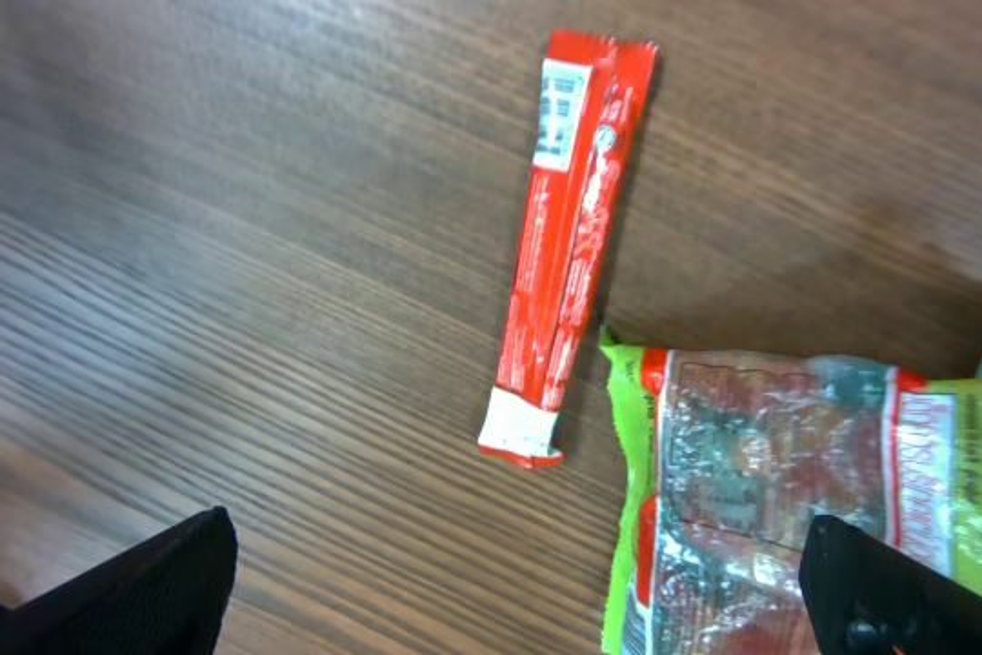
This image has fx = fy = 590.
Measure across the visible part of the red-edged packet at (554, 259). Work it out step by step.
Actual size ~ 15.2 cm
Edge pixels: (510, 462), (604, 37)
Apparent size = sqrt((604 - 510)**2 + (462 - 37)**2) = 435 px
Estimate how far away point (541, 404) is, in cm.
21.6
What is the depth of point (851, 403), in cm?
16.5
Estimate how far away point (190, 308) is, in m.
0.245
